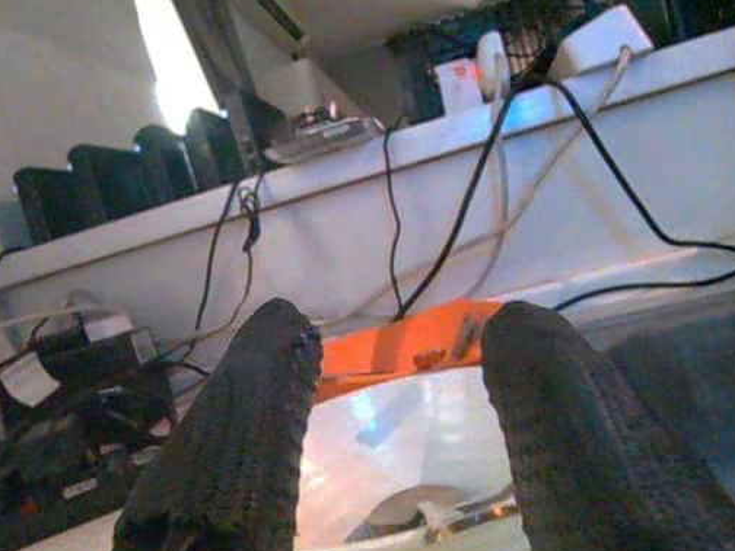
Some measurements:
estimated depth of pixel x=388, y=231	63.4cm
pixel x=183, y=302 distance from viewpoint	69.5cm
pixel x=393, y=155 observed depth	61.0cm
pixel x=24, y=169 z distance from camera	74.3cm
camera-to-pixel x=121, y=210 distance	75.4cm
depth reading for pixel x=365, y=319	63.9cm
pixel x=365, y=319 / pixel x=183, y=302 distance	22.5cm
